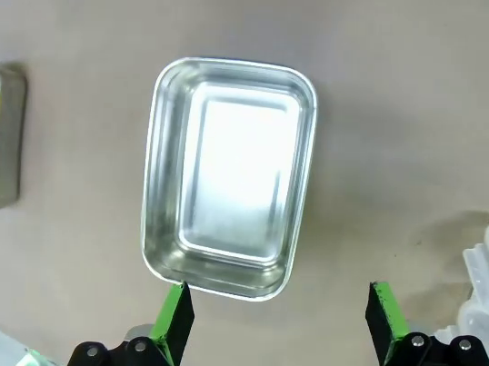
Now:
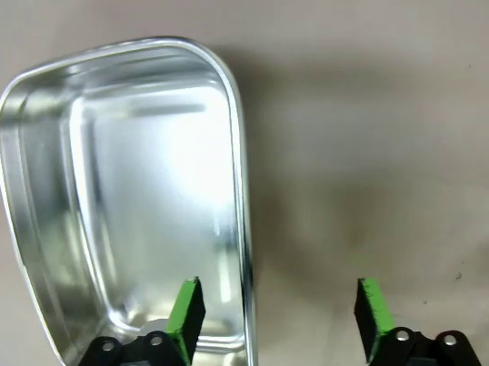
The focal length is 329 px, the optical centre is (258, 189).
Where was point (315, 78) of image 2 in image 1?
[349, 104]
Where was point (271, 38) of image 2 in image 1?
[329, 77]
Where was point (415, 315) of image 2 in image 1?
[388, 264]
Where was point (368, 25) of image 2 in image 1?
[384, 80]
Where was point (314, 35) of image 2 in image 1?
[353, 80]
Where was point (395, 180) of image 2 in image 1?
[385, 171]
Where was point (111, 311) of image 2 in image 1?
[181, 232]
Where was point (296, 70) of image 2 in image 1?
[340, 98]
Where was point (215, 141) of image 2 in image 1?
[286, 128]
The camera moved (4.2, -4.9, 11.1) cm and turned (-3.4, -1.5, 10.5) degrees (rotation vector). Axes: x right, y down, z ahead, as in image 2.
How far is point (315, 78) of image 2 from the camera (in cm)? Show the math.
Same point in image 1: (349, 104)
Lens distortion: too large to triangulate
Estimated depth ≈ 15.6 cm
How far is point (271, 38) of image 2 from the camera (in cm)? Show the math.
Same point in image 1: (329, 77)
Lens distortion: too large to triangulate
Estimated depth ≈ 15.4 cm
